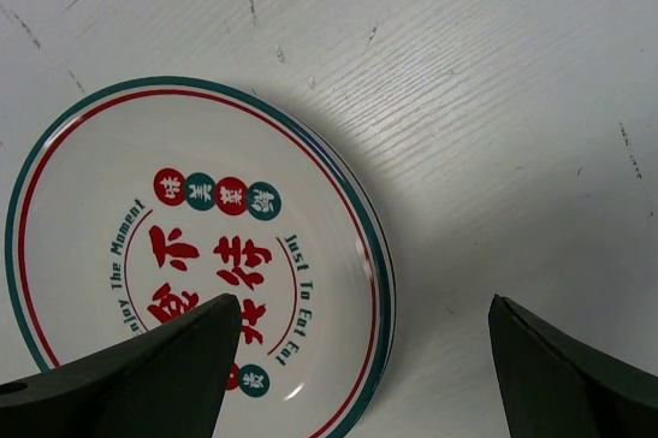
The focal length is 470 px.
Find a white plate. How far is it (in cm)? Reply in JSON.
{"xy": [173, 193], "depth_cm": 23.0}
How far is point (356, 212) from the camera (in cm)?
19.7
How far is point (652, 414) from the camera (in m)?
0.062
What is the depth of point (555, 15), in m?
0.199
